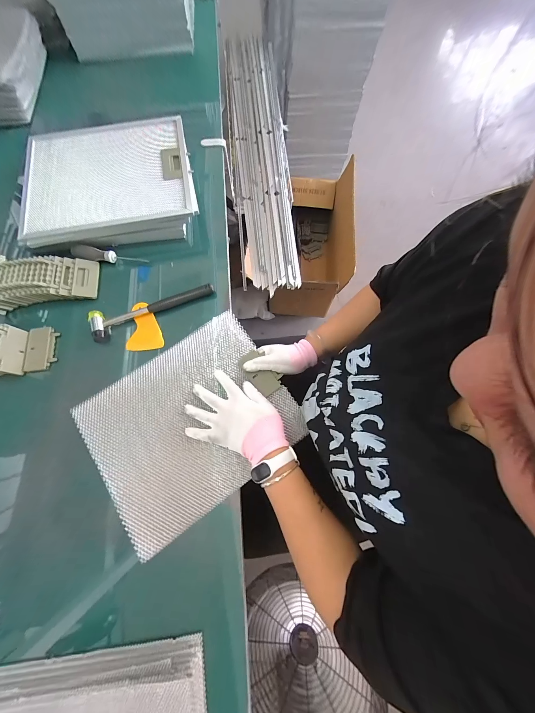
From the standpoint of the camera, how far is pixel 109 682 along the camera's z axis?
0.310 meters

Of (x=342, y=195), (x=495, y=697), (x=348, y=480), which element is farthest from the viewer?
(x=342, y=195)

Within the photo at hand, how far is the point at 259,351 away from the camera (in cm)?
46.3

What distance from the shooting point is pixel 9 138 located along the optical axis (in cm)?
64.4

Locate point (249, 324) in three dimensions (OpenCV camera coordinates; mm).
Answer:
(-94, -163, 1256)

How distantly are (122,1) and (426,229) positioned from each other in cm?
238.9

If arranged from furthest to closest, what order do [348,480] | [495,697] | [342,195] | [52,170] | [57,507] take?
[342,195] > [57,507] > [52,170] > [348,480] > [495,697]

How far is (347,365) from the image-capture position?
32.1 centimetres

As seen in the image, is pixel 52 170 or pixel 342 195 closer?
pixel 52 170

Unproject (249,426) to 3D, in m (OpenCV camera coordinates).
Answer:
(-0.030, 0.114, 0.397)

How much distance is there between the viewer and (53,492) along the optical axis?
0.810 m

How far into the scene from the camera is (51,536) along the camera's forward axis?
0.734m

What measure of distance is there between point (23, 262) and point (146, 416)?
39.5 cm

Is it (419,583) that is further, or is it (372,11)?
(372,11)

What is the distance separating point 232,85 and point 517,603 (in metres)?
1.462

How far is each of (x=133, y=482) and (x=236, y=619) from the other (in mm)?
632

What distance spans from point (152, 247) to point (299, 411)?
0.487 meters

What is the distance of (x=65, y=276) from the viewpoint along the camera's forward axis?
19.10 inches

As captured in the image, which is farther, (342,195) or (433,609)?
(342,195)

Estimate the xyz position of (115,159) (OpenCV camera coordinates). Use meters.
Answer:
(-0.327, -0.421, 0.523)

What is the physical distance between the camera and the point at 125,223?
485 mm

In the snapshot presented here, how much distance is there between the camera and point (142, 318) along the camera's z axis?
0.482 meters

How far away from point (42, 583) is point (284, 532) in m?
0.774
